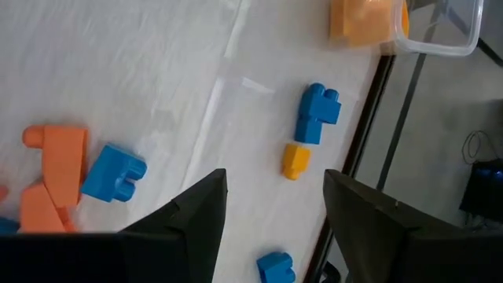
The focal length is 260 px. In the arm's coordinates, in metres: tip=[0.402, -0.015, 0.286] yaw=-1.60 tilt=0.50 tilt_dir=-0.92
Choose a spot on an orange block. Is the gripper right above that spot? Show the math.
Orange block: pixel (61, 141)
Where the gripper would land: (179, 143)
Offset right in the image ≈ -0.136 m
Offset up in the image ≈ 0.007 m
Image right, in the arm's axes = (cos(yaw), sin(yaw)) = (cos(-1.60), sin(-1.60)) = (-0.029, -1.000)
Image up, in the arm's axes = (-sin(yaw), cos(yaw)) = (1.000, -0.029)
Move = offset right * image right + offset up * image up = -0.136 * (-0.029, -1.000) + 0.007 * (1.000, -0.029) = (0.011, 0.136) m
New position = tip + move = (0.402, -0.015) + (0.011, 0.136) = (0.413, 0.121) m
Length of the move = sqrt(0.011^2 + 0.136^2) = 0.136 m
Lined up (within 0.02 m)? 0.136 >= 0.02, so no
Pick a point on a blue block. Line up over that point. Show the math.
Blue block: pixel (119, 168)
Where the gripper would land: (179, 143)
Offset right in the image ≈ -0.077 m
Offset up in the image ≈ -0.028 m
Image right, in the arm's axes = (cos(yaw), sin(yaw)) = (cos(-1.60), sin(-1.60)) = (-0.029, -1.000)
Image up, in the arm's axes = (-sin(yaw), cos(yaw)) = (1.000, -0.029)
Move = offset right * image right + offset up * image up = -0.077 * (-0.029, -1.000) + (-0.028) * (1.000, -0.029) = (-0.026, 0.078) m
New position = tip + move = (0.402, -0.015) + (-0.026, 0.078) = (0.376, 0.063) m
Length of the move = sqrt((-0.026)^2 + 0.078^2) = 0.082 m
Lined up before the move (within 0.02 m)? 0.082 >= 0.02, so no
